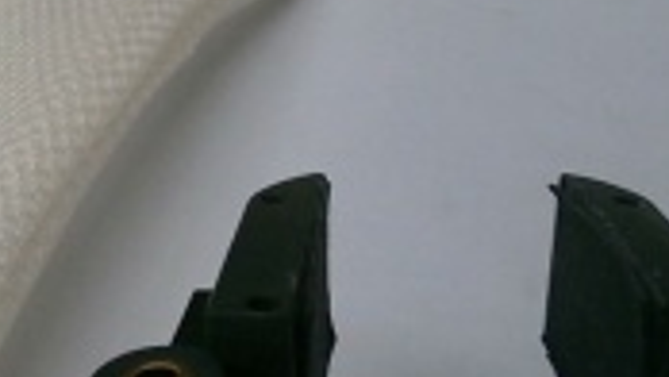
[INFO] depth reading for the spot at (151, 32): 0.218 metres
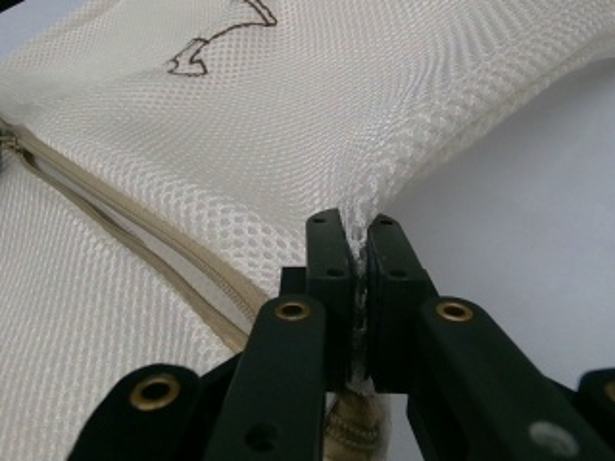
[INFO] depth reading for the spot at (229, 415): 0.050 metres
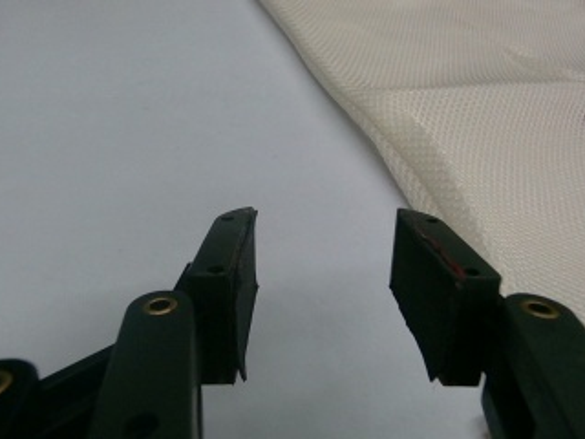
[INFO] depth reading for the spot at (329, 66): 0.264 metres
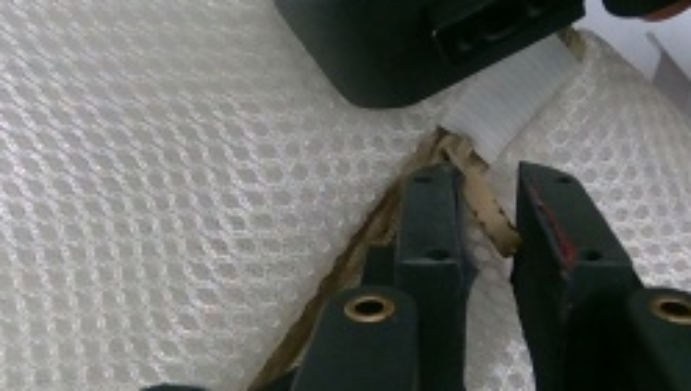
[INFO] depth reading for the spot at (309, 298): 0.108 metres
